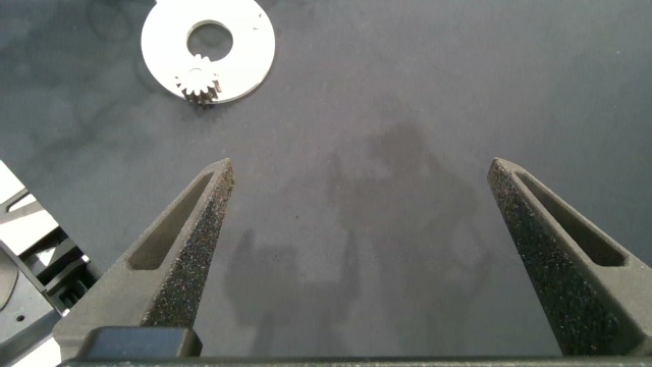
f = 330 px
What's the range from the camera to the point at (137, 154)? That's 33.3 cm.
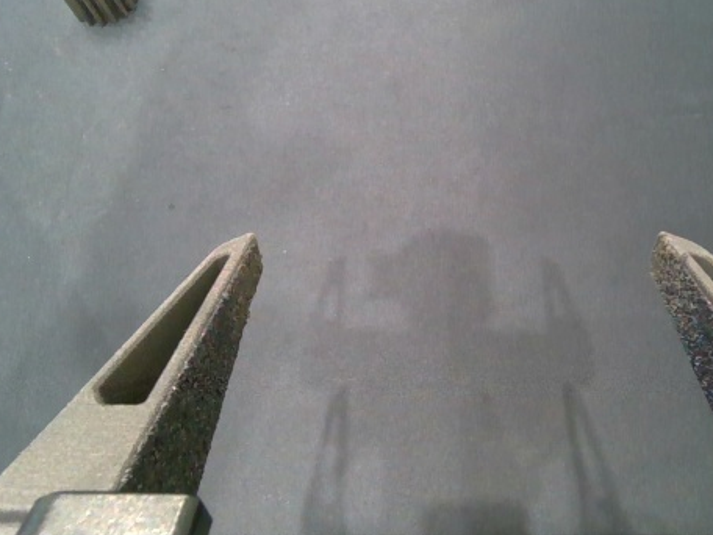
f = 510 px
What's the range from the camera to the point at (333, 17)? That's 33.0 cm.
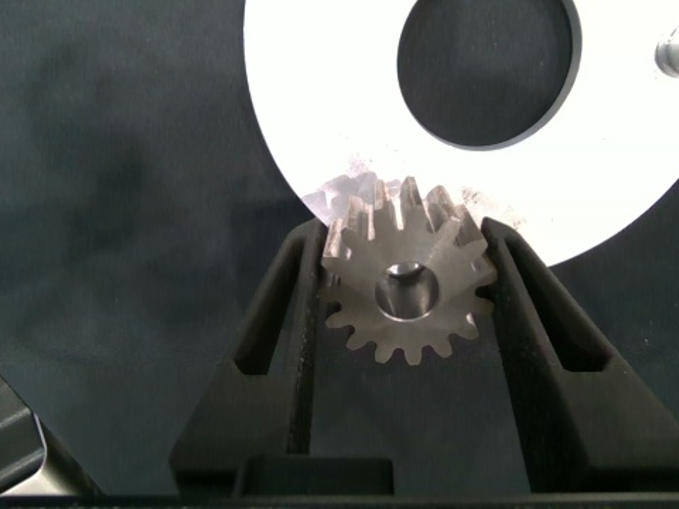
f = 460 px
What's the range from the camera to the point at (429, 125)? That's 14.1 cm.
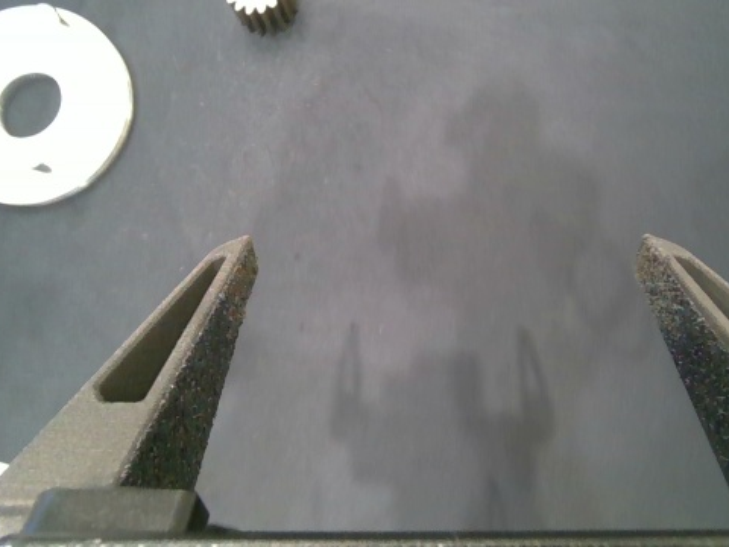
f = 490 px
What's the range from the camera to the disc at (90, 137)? That's 34.3 cm.
